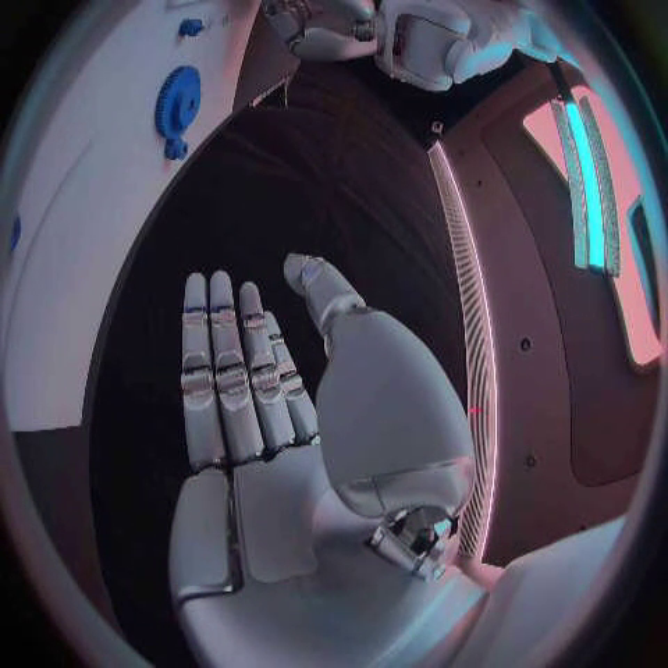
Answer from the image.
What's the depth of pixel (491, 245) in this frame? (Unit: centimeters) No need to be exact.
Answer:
140 cm
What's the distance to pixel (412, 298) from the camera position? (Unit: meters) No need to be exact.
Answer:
1.04 m
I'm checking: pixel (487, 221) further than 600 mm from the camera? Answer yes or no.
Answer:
Yes
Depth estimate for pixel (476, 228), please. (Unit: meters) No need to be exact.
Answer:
1.57 m
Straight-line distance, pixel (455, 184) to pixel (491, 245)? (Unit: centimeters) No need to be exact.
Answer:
93 cm
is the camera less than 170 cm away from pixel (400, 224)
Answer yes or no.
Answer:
Yes
